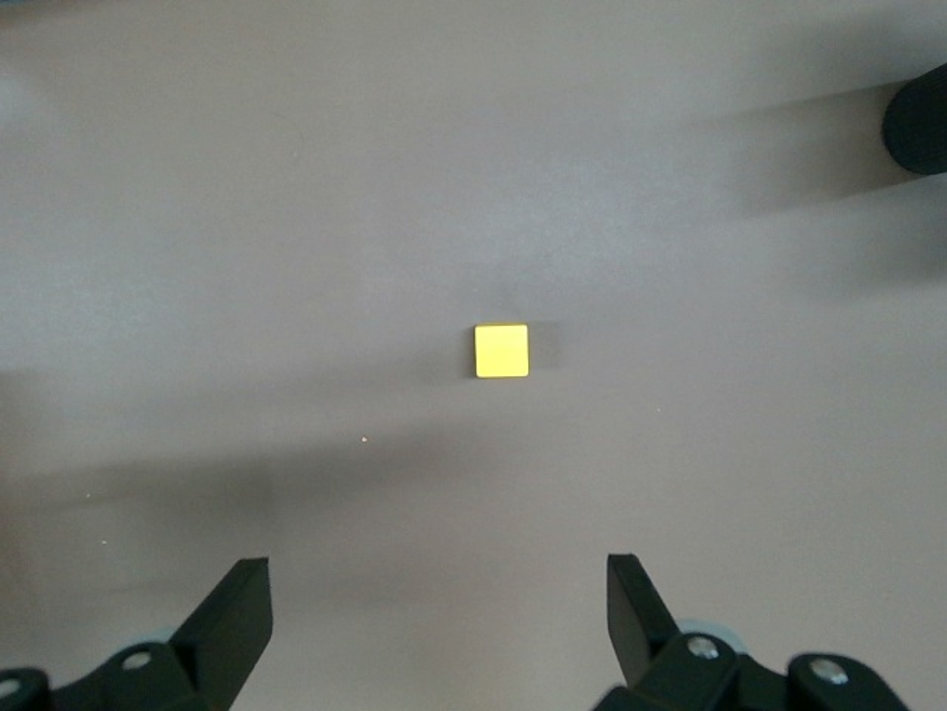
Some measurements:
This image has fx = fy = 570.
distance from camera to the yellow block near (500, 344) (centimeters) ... 56.1
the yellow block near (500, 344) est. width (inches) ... 2.0
